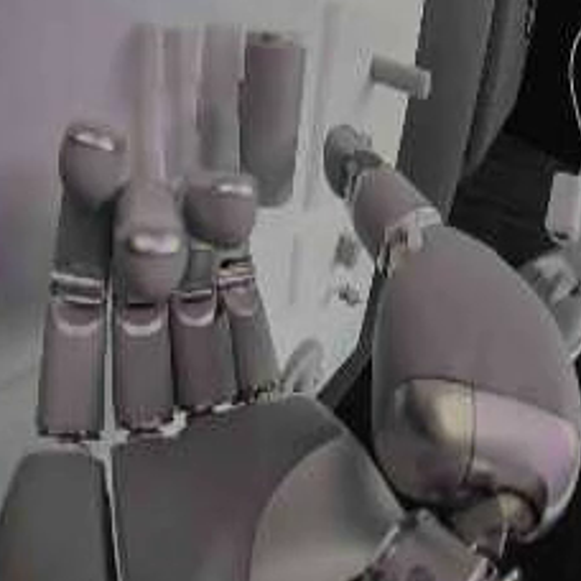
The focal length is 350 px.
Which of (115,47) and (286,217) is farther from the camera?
(286,217)

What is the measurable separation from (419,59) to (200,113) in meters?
0.267

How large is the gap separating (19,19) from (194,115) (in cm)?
7.0

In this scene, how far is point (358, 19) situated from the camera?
0.186 metres

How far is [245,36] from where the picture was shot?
122mm

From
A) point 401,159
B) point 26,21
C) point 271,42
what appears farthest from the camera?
point 401,159

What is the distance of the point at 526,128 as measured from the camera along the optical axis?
2086 millimetres

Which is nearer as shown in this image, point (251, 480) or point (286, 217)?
point (251, 480)

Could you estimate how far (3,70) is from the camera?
0.234 ft

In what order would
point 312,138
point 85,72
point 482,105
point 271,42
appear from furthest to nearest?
point 482,105
point 312,138
point 271,42
point 85,72

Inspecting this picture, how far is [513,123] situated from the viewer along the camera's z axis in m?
2.124

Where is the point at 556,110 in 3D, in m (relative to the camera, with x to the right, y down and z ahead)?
(1.967, -0.937, 1.891)

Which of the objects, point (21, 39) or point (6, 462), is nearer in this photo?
point (21, 39)

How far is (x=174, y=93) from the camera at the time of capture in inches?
4.58

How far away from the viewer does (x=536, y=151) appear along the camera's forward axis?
199.2cm

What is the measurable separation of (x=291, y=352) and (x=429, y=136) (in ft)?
0.956

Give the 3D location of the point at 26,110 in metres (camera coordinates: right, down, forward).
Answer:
(-0.086, -0.042, 0.083)

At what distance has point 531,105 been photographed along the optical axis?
1988 millimetres

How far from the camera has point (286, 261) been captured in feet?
0.785

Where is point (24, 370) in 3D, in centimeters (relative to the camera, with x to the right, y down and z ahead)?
(-11.2, 3.3, 12.0)

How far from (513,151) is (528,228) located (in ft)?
2.653

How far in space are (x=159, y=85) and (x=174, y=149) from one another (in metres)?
0.021

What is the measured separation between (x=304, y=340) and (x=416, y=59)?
0.242m
